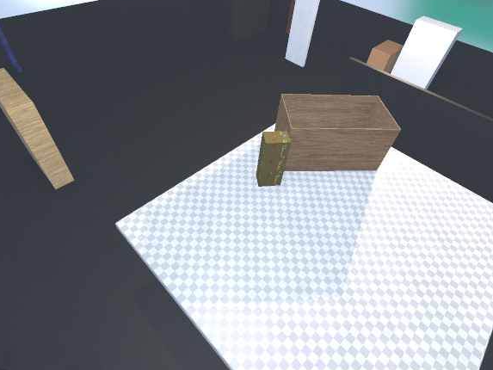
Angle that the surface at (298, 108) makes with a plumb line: 0 degrees
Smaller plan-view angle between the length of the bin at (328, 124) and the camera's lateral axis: 4 degrees
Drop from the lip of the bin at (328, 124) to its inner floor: 7.1 in
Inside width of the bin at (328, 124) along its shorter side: 6.9 in
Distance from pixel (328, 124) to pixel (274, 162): 13.7 in
